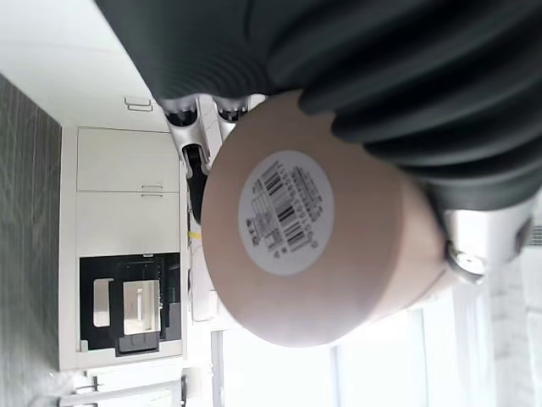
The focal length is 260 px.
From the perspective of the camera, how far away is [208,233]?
0.104 m

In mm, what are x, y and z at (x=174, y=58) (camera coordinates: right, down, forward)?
(-25, -40, 66)

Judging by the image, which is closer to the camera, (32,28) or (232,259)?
(232,259)

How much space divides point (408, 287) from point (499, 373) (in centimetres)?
284.7

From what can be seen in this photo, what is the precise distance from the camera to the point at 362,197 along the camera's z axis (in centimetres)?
6.6

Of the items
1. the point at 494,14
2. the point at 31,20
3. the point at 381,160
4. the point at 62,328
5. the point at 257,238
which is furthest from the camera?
the point at 62,328

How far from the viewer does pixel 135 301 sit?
143.7cm

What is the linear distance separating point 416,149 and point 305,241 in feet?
0.120

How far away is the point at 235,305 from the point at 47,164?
72.50 inches

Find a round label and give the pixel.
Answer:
[285,213]

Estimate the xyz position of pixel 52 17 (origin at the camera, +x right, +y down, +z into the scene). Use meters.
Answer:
(-0.742, -0.671, 0.860)

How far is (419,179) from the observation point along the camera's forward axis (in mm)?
62

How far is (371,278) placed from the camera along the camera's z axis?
0.066m

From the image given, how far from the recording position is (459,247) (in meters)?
0.071

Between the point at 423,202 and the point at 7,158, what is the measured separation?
161.9 centimetres

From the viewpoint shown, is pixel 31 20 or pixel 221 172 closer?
pixel 221 172

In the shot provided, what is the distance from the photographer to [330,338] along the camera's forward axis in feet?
0.236

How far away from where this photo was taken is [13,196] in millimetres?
1176
